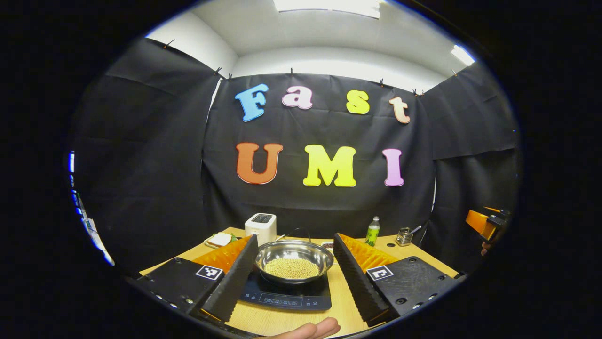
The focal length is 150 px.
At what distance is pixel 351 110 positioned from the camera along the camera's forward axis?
0.96m

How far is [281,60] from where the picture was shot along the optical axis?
123.3 centimetres

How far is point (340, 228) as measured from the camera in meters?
0.87

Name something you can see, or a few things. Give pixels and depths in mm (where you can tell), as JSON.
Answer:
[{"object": "steel pot", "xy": [294, 260], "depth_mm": 464}, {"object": "white toaster", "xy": [261, 227], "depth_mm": 593}, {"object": "sandwich", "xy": [220, 240], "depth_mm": 564}, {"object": "black induction cooktop", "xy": [285, 295]}]

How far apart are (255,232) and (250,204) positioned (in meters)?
0.34

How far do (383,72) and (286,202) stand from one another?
1.63 meters

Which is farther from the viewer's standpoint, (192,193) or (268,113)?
(268,113)

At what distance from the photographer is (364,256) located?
0.09 meters

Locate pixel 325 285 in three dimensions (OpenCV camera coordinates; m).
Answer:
(0.076, 0.388, 0.327)

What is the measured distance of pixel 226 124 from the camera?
3.145 ft

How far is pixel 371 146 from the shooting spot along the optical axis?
92.0cm

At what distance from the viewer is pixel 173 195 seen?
0.66m

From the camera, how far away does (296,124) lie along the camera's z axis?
95.8 centimetres

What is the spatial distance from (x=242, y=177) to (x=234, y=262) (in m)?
0.89

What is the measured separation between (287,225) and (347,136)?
766 mm

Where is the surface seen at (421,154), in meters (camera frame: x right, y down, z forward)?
(0.896, -0.149, 0.834)

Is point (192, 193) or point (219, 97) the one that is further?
point (219, 97)
